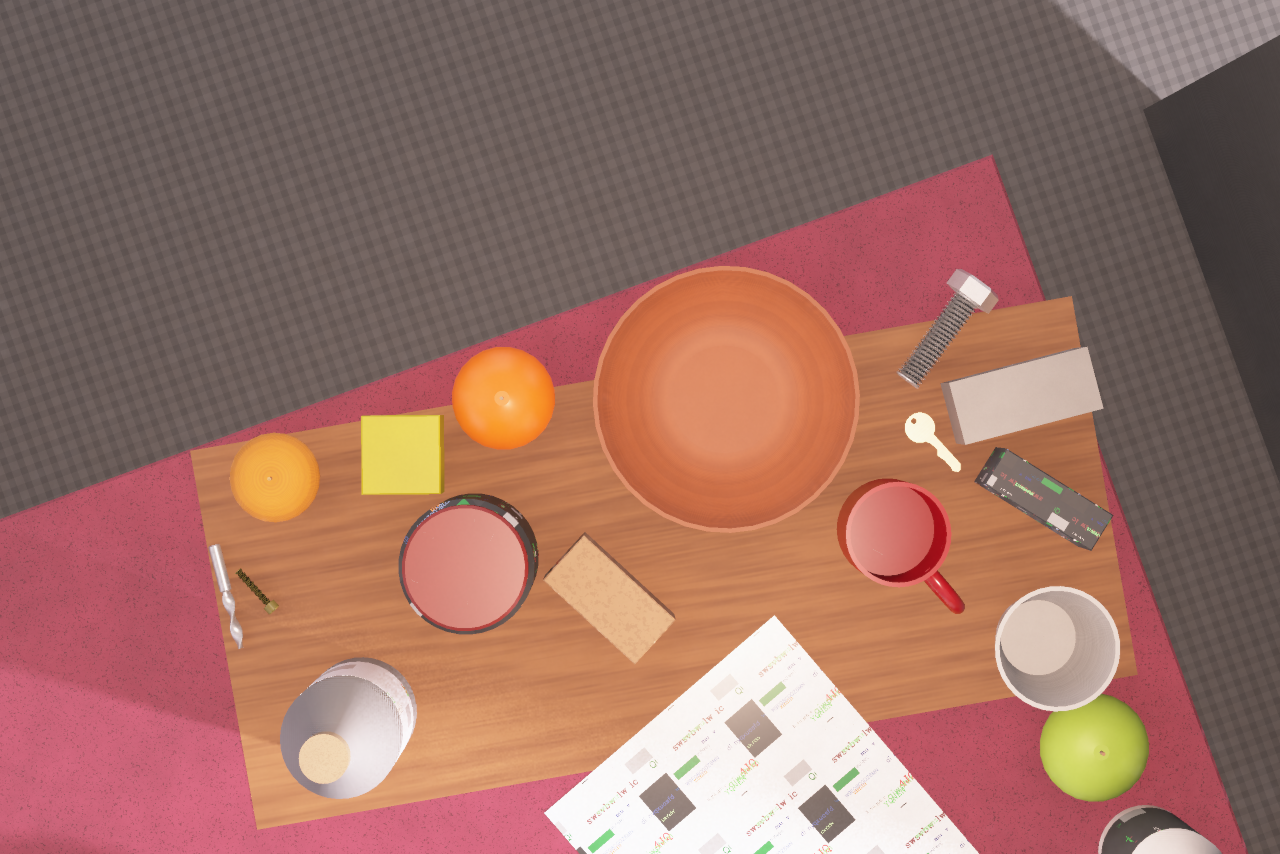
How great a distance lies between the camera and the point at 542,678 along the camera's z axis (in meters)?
2.324

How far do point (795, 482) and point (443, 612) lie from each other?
0.280m

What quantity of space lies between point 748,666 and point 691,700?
4.6cm

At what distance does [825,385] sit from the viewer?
2.307m

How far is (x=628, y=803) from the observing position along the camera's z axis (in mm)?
2325

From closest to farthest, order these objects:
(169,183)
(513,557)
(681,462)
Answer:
(513,557)
(681,462)
(169,183)

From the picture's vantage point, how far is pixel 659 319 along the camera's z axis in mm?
2304

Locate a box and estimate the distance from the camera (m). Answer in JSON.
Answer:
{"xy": [609, 598], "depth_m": 2.259}

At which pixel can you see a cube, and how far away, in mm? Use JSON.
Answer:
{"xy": [402, 454], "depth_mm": 2268}

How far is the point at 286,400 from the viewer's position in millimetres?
2963

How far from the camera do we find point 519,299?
2.964m

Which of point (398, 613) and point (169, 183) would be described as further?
point (169, 183)

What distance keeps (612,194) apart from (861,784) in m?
0.803

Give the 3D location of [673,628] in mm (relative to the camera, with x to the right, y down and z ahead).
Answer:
(23, 140, 2324)

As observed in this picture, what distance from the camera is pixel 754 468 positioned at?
91.24 inches

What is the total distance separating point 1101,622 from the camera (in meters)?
2.240

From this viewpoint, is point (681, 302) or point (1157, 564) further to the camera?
point (1157, 564)

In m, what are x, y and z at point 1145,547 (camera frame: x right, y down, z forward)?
(0.447, 0.107, 2.969)

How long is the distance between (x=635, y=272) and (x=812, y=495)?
2.350 feet
